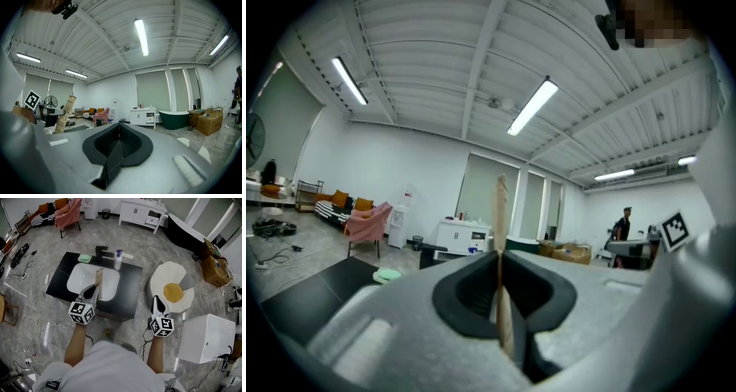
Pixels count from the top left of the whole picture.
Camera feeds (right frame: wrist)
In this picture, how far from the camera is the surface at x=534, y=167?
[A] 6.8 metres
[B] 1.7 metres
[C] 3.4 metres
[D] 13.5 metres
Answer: [C] 3.4 metres
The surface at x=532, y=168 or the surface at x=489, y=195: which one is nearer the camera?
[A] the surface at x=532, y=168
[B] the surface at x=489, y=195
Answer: [B] the surface at x=489, y=195
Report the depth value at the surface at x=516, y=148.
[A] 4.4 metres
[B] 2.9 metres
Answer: [B] 2.9 metres
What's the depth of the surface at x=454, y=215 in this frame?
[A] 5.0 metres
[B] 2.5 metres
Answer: [B] 2.5 metres
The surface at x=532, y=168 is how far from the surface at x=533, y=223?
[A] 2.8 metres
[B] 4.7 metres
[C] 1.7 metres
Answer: [C] 1.7 metres
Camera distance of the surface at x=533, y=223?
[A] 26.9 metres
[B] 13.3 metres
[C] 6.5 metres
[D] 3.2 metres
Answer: [D] 3.2 metres
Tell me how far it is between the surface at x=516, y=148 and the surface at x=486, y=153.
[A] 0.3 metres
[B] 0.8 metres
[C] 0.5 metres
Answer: [B] 0.8 metres
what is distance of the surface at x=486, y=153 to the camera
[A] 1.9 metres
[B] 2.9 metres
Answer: [B] 2.9 metres
